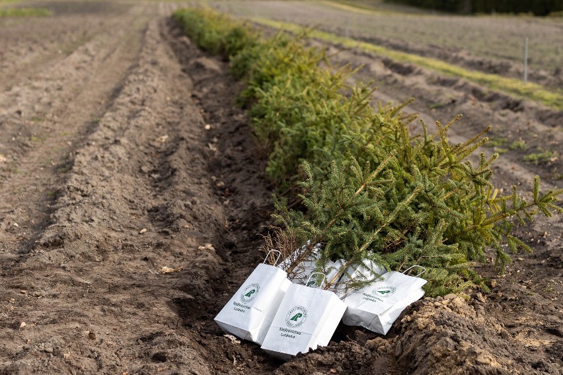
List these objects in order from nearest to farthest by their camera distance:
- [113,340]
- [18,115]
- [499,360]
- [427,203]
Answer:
[499,360] → [113,340] → [427,203] → [18,115]

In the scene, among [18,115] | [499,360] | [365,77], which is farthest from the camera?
[365,77]

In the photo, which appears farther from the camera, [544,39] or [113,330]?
[544,39]

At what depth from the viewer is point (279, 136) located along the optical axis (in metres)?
7.88

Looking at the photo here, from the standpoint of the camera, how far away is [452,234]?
16.0 ft

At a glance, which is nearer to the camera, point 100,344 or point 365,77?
point 100,344

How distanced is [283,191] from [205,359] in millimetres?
3180

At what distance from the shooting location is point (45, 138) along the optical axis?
30.0ft

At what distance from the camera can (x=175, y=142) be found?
9.08 m

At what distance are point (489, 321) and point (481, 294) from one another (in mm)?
658

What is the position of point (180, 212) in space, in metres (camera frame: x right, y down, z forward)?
(-1.04, 0.26, 6.37)

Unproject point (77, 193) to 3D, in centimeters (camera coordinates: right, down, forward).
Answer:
(-220, 7, 667)

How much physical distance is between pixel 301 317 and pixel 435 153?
6.34 ft

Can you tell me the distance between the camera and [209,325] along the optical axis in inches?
179

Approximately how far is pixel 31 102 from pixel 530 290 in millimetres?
9483

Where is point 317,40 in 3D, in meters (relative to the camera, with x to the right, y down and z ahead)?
(1.37, -5.59, 23.52)

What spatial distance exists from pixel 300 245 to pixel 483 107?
7.24 m

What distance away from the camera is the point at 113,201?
6594 millimetres

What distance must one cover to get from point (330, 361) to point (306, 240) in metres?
1.08

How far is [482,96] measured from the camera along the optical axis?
12.0m

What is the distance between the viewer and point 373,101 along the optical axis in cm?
1199

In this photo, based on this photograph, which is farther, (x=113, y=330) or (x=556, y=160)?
(x=556, y=160)

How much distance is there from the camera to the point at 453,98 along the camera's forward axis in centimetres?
1173
